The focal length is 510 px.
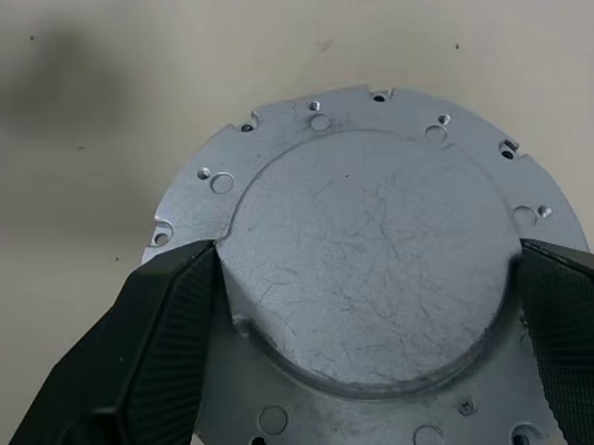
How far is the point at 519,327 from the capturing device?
9.3 centimetres

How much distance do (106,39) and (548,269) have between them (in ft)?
0.50

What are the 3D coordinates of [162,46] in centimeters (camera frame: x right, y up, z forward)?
(-4.5, 5.9, 16.8)

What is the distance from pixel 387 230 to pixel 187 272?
38 millimetres

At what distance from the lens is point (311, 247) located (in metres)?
0.10

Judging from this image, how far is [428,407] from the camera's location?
8.7 centimetres

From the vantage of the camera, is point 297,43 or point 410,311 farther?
point 297,43

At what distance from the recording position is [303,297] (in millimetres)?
92

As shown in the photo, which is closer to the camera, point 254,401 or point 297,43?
point 254,401

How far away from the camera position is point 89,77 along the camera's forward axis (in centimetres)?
16.3

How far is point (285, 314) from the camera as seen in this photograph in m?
0.09

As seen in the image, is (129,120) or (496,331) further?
(129,120)

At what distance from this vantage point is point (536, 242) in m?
0.10

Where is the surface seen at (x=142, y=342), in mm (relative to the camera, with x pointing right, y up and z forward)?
(-19, -15, 64)

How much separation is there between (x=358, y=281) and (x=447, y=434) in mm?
29

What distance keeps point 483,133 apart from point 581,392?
5.9cm

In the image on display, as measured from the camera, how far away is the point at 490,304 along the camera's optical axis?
91mm

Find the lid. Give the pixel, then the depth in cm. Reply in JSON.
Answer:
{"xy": [365, 217], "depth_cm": 9.8}
